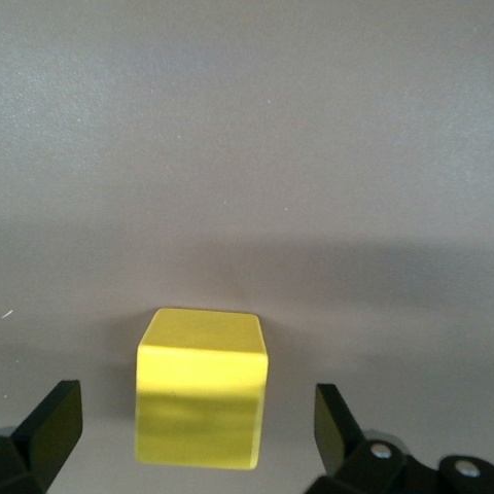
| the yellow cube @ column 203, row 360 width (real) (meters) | 0.049 |
